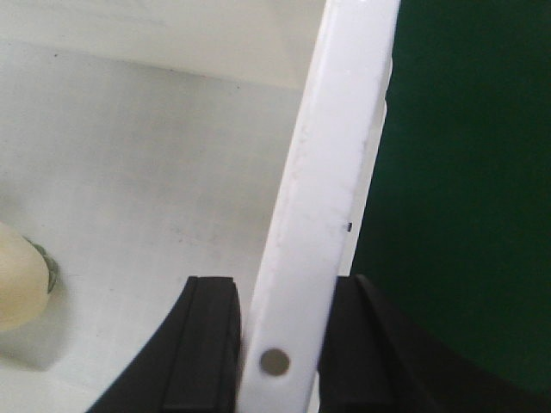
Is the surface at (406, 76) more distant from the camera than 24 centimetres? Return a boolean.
true
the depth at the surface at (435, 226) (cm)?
33.0 centimetres
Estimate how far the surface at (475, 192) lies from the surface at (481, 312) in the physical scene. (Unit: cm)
9.0 centimetres
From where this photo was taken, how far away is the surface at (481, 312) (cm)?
31.7 centimetres
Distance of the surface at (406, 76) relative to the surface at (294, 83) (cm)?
10.3 centimetres
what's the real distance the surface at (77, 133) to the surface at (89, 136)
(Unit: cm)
1.1 centimetres
